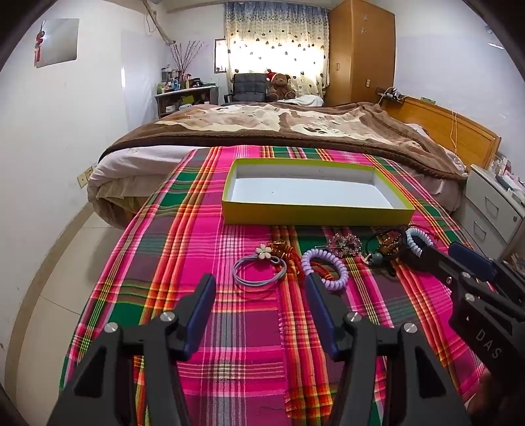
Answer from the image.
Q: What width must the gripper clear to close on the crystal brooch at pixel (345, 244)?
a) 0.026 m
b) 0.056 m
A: a
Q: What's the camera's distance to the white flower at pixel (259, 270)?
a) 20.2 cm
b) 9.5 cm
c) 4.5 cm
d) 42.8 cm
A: a
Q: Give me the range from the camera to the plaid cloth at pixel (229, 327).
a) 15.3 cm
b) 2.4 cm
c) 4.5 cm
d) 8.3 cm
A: a
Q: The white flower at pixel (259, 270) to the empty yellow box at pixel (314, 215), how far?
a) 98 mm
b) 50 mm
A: a
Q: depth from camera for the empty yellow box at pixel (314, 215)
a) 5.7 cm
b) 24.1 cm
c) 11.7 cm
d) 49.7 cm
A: b
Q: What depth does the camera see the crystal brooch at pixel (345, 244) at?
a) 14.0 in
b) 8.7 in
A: b
